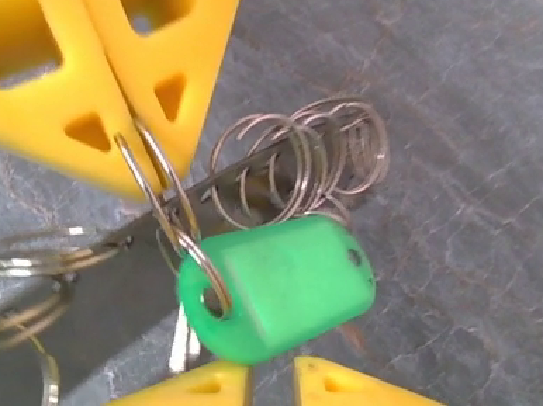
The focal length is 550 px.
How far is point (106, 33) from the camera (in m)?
0.074
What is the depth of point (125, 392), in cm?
20.9
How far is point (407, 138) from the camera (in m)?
0.281
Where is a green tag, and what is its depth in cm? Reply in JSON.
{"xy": [298, 276], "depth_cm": 10.0}
